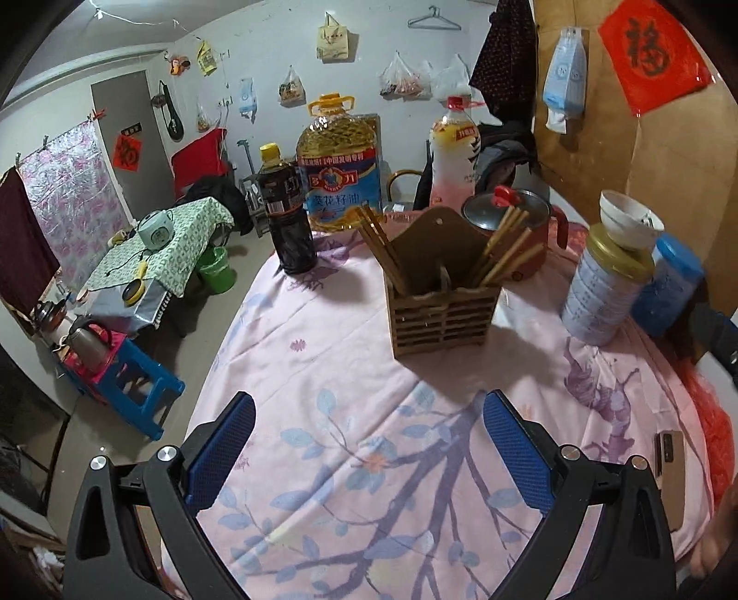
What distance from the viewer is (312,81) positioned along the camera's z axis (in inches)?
70.15

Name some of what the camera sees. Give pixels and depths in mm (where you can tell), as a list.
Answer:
- pink flowered tablecloth [346, 416]: 356 mm
- dark sauce bottle [285, 217]: 490 mm
- big oil jug [339, 165]: 490 mm
- tin [600, 285]: 321 mm
- phone [669, 462]
- bowl [630, 221]

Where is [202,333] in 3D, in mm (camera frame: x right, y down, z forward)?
(-1045, 121, 1540)

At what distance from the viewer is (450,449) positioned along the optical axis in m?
0.31

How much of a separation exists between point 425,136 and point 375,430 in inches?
99.83

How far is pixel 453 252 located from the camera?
1.141 feet

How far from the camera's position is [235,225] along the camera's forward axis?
2340 mm

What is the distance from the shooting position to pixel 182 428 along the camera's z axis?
1.10 metres

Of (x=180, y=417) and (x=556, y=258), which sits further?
(x=180, y=417)

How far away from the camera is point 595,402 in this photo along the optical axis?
31.2 centimetres

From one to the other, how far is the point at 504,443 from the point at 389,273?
236 mm

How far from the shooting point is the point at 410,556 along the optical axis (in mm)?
222

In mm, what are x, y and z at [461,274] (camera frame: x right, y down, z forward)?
(121, -52, 363)

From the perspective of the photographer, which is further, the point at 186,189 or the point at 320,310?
the point at 186,189

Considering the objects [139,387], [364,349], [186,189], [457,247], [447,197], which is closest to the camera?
[457,247]

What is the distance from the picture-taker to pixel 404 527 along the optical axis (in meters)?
0.25

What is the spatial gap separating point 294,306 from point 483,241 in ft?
1.12

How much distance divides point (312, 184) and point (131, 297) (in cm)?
123.1
